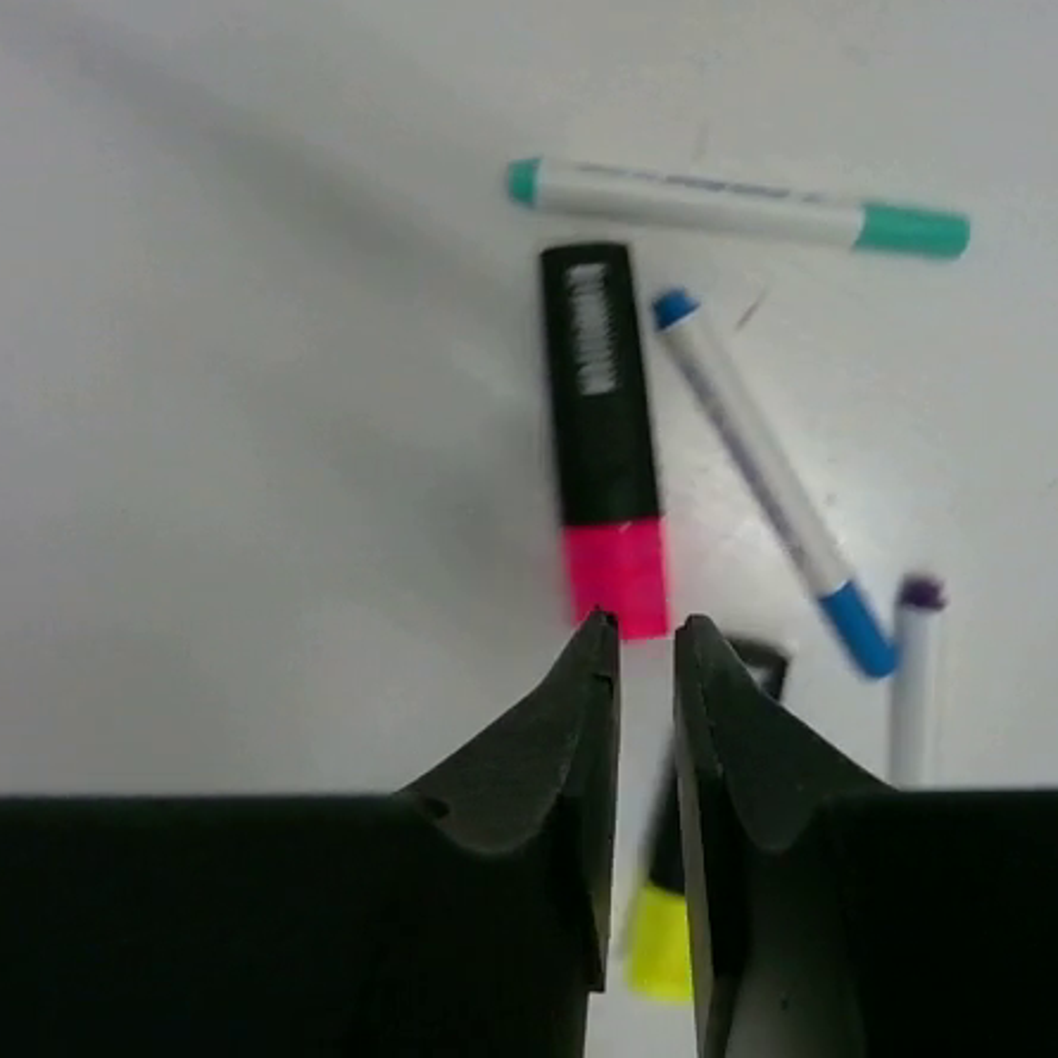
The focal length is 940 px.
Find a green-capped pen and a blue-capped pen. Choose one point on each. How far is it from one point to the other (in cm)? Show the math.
Green-capped pen: at (731, 203), depth ≈ 24.5 cm
Blue-capped pen: at (766, 476), depth ≈ 25.7 cm
Gap in the image plane ≈ 7.2 cm
Depth gap = 25.7 − 24.5 = 1.2 cm
Straight-line distance = √(gap in the image plane² + depth gap²) = √(7.2² + 1.2²) = 7.3 cm
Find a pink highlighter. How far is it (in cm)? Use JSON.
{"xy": [605, 448], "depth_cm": 24.1}
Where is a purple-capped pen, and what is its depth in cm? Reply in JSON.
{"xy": [909, 688], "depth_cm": 27.0}
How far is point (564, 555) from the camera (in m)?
0.258
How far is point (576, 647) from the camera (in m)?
0.128
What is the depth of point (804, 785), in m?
0.081
